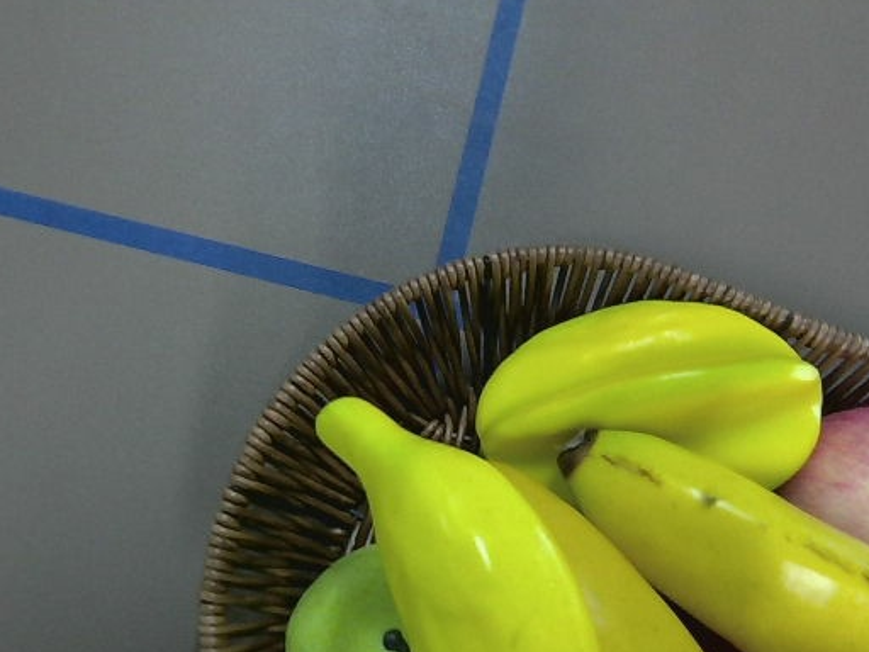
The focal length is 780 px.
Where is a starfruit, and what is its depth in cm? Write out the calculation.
Location: (693, 374)
Edge pixels: (478, 406), (820, 386)
Size in pixels = √((820 − 478)² + (406 − 386)²) = 343 px
Real size ≈ 9.7 cm
Distance from the camera = focal length × real size / size in pixels = 780 × 9.7 / 343 = 22.1 cm
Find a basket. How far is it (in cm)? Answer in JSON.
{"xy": [418, 354], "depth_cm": 26.3}
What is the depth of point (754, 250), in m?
0.304
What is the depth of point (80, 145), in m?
0.289
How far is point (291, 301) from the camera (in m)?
0.289
